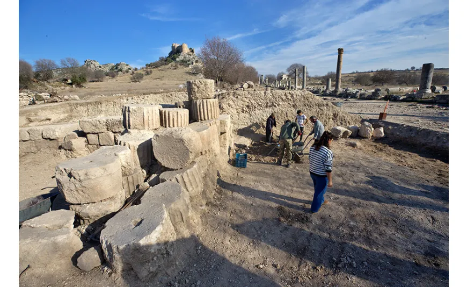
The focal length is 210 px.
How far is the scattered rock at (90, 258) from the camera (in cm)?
239.6
